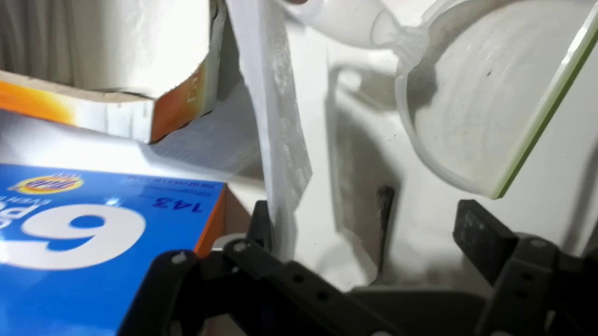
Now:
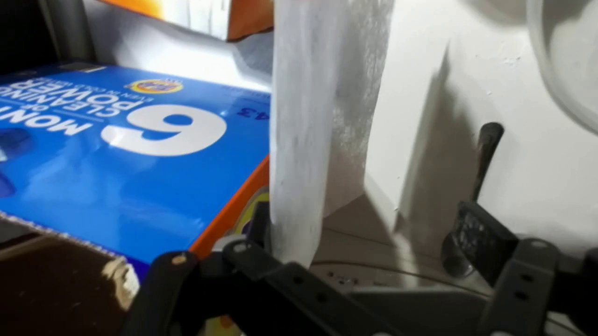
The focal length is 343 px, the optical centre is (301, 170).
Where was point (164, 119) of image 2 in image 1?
[71, 223]
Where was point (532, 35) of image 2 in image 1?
[402, 118]
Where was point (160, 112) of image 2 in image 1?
[64, 215]
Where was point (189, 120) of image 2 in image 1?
[101, 220]
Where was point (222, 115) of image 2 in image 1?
[137, 209]
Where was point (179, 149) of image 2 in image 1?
[94, 257]
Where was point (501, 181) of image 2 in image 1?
[399, 234]
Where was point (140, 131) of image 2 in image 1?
[43, 242]
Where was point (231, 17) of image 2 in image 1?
[153, 122]
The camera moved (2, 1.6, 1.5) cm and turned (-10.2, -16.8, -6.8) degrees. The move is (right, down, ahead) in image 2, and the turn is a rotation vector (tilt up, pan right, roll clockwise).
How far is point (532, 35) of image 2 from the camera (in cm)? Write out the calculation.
In image 1: (402, 118)
Lens distortion: small
Without the rotation = (402, 118) rotated by (10.2, 16.8, 6.8) degrees = (545, 61)
Parallax in y = 61 - 35 = 26 px
Pixels from centre = 61 - 170 = -109 px
Depth = (focal length × move down - pixels from centre × move ahead) / parallax = (343 × 1.6 - (-109) × 1.5) / 26 = (548.8 - (-163.5)) / 26 = 712.3 / 26 = 27.4 cm
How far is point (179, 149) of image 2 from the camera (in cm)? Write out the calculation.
In image 1: (94, 257)
Lens distortion: small
Without the rotation = (94, 257) rotated by (10.2, 16.8, 6.8) degrees = (212, 172)
Parallax in x = 212 - 179 = 33 px
Pixels from centre = 212 - 301 = -89 px
Depth = (focal length × move right - pixels from centre × move ahead) / parallax = (343 × 2 - (-89) × 1.5) / 33 = (686 - (-133.5)) / 33 = 819.5 / 33 = 24.8 cm
